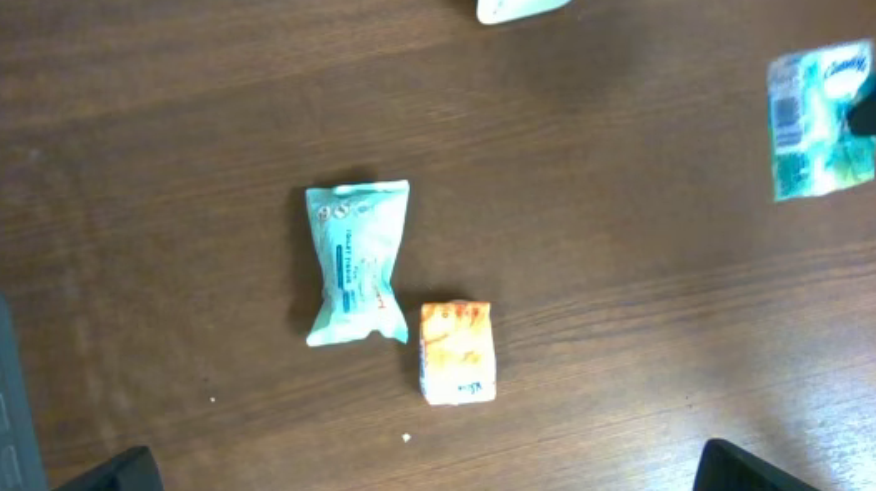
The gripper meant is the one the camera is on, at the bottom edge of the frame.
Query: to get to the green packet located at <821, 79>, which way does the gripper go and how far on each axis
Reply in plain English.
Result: 20.6 centimetres right, 4.4 centimetres up and 23.3 centimetres forward from the fingertips.
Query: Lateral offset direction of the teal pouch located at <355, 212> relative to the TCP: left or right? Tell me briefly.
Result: Left.
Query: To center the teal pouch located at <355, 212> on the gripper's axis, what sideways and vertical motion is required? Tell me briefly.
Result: Shift 5.7 centimetres left and 5.5 centimetres down.
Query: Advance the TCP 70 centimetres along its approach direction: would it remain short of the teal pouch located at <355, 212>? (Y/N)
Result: N
